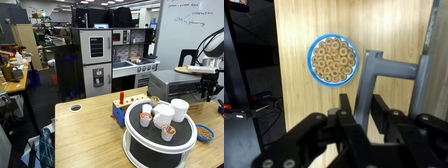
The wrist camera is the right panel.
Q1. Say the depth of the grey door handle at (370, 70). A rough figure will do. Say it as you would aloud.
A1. Sixteen centimetres.

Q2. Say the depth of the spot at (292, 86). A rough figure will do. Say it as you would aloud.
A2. Forty centimetres.

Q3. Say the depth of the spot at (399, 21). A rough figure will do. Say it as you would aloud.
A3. Thirty-two centimetres.

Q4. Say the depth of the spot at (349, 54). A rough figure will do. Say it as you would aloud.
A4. Thirty-one centimetres.

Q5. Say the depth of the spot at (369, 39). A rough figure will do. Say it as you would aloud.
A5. Thirty-four centimetres.

